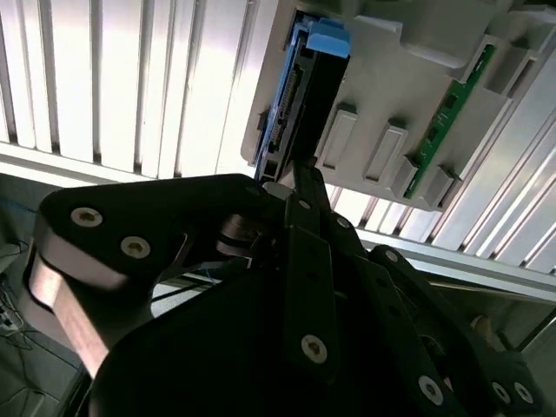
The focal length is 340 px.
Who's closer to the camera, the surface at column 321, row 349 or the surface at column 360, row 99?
The surface at column 321, row 349.

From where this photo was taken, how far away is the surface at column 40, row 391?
Approximately 2.062 m.

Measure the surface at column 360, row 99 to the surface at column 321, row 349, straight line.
Approximately 0.262 m.

